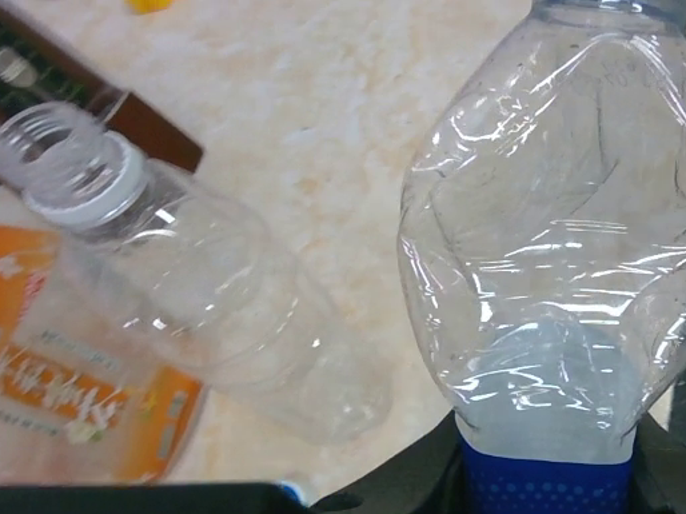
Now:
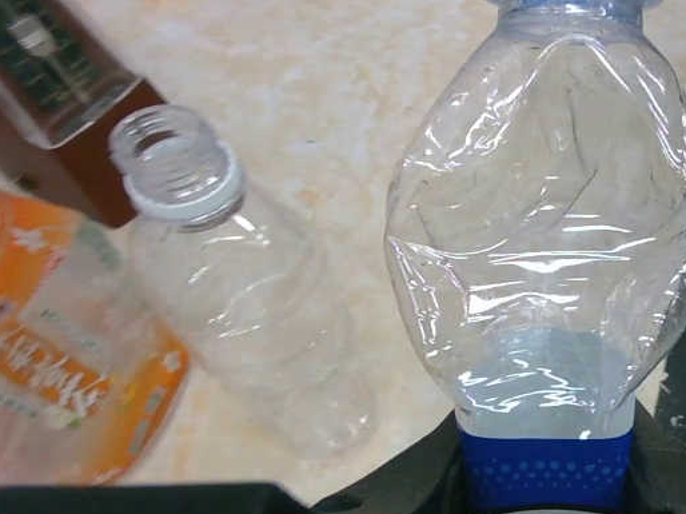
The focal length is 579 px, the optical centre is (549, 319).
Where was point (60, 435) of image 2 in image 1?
[86, 449]
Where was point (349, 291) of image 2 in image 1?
[353, 274]
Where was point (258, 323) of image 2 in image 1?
[205, 319]
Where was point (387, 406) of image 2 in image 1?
[400, 385]
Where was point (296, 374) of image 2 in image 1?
[270, 365]
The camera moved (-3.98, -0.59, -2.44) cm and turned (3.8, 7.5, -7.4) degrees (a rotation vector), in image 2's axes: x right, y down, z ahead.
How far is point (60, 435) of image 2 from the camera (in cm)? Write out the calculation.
In image 1: (86, 449)
Lens distortion: too large to triangulate
Depth by eye ~ 26.7 cm
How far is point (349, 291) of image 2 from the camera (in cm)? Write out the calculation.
In image 1: (353, 274)
Lens distortion: small
Without the rotation = (353, 274) rotated by (-3.8, -7.5, 7.4) degrees = (271, 280)
Shift in x = 271 - 349 = -78 px
Pixels from centre = 271 - 549 = -278 px
Depth = (focal length * move right - pixels from centre * move ahead) / shift = (579 * (-3.98) - (-278) * (-2.44)) / (-78) = (-2304.42 - 678.32) / (-78) = -2982.74 / (-78) = 38.2 cm
